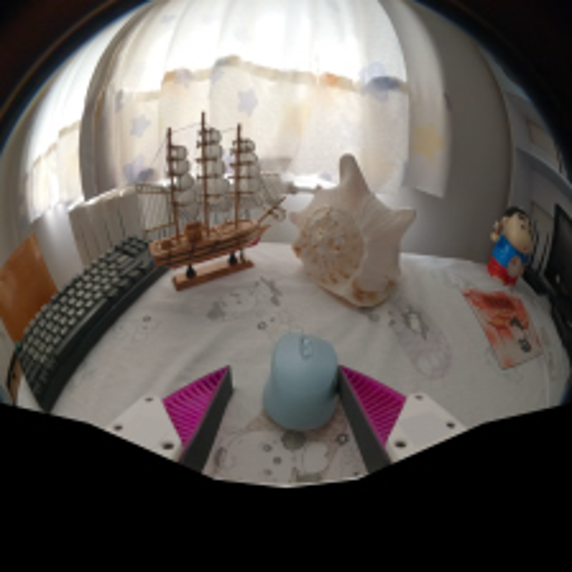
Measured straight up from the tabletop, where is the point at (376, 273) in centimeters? ~4.4 cm
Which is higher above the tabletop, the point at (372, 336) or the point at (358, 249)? the point at (358, 249)
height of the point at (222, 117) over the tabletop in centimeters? ~26.4 cm
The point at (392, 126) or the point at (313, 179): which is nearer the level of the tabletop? the point at (313, 179)
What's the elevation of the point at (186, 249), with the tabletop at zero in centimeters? ~6.4 cm
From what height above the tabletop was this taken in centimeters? ~19.0 cm
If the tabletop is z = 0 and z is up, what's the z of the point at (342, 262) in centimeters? ~4.7 cm
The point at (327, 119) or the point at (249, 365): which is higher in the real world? the point at (327, 119)
